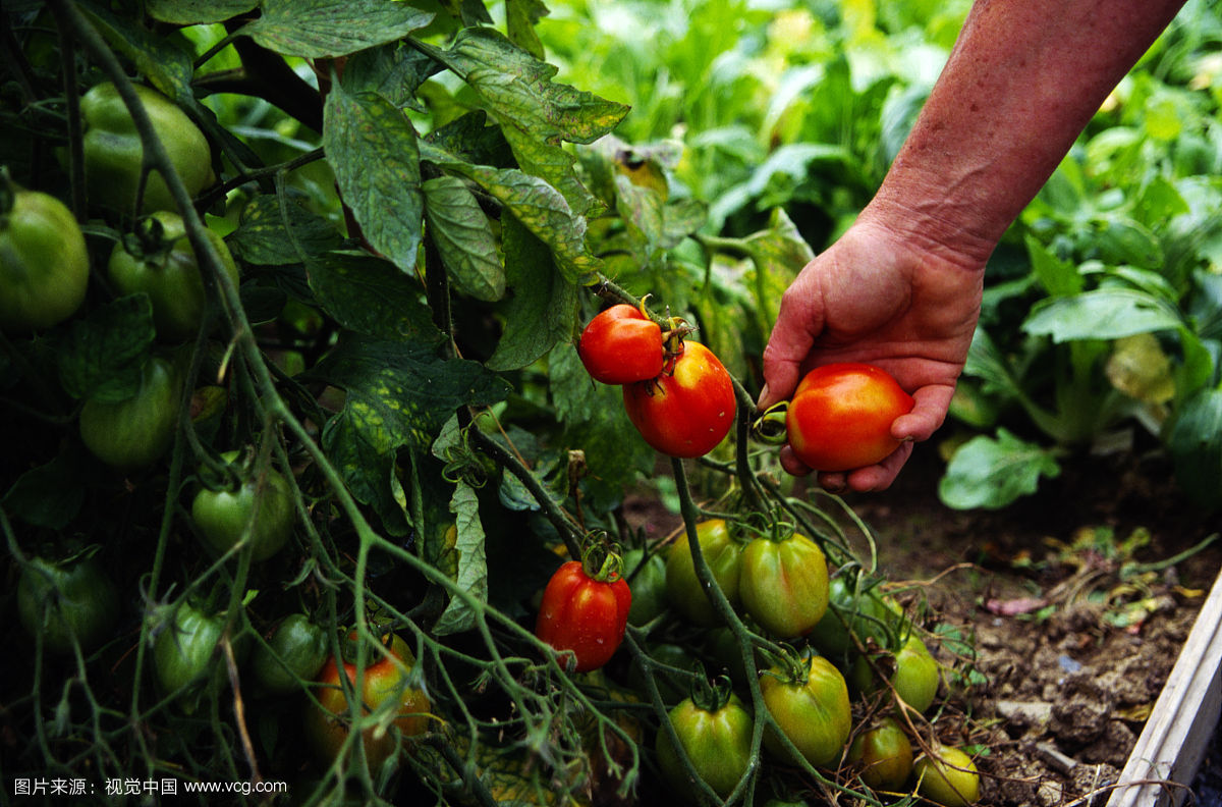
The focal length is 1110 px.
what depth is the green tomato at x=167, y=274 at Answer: 48.4cm
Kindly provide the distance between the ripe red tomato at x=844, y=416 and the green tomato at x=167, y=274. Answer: 36.1cm
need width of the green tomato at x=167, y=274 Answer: 5.3cm
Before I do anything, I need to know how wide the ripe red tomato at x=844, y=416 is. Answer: 6.2cm
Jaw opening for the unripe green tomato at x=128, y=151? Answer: 6.5cm
